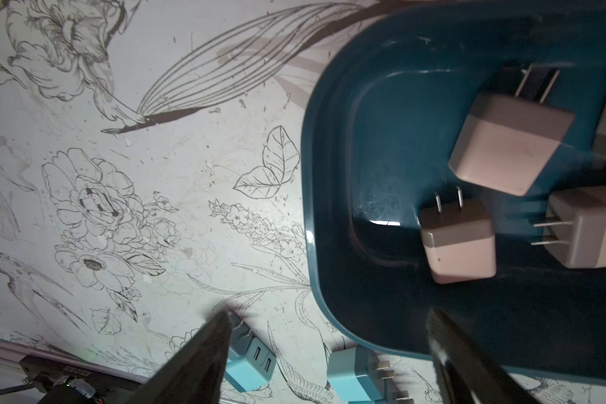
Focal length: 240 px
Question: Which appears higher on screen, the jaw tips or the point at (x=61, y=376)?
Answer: the jaw tips

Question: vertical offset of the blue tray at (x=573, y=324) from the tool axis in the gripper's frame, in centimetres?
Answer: down: 5.1

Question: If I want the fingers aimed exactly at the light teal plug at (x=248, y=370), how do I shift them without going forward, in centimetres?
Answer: left: 8.4, down: 17.5

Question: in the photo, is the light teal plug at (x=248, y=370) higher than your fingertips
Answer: no

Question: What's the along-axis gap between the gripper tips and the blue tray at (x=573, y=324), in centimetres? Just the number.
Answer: 3.8

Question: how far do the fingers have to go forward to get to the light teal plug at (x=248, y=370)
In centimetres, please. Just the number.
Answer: 7.7

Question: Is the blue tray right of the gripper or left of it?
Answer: right

